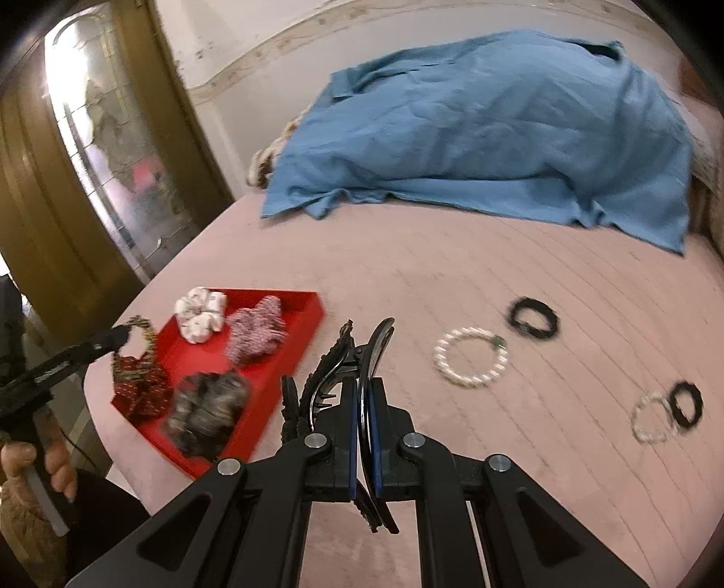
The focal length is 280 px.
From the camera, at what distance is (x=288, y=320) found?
1.107ft

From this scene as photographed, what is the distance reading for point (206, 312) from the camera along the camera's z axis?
0.349 m

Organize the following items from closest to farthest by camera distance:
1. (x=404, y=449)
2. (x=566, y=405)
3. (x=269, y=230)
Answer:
1. (x=404, y=449)
2. (x=566, y=405)
3. (x=269, y=230)

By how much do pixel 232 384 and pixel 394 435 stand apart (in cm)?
18.3

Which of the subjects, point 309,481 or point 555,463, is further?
point 555,463

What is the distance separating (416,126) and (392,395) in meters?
0.471

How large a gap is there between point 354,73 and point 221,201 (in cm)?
83.4

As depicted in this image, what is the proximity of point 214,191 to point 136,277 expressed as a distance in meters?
0.529

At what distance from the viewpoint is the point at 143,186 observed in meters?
0.770

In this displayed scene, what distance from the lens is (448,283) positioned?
12.69 inches

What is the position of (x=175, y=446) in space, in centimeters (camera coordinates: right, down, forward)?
(-17.1, 12.7, 19.9)

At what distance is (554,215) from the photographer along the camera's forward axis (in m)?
0.363

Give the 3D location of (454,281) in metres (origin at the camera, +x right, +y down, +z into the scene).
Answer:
(0.119, -0.038, 0.322)

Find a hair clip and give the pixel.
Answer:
(358,358)

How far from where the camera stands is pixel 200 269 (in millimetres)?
543

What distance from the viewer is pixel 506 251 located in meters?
0.337

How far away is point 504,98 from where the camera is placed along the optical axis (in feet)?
1.047

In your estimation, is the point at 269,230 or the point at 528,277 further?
the point at 269,230

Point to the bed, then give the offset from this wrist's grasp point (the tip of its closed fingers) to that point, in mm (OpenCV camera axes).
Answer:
[453, 281], offset (116, -75, 193)
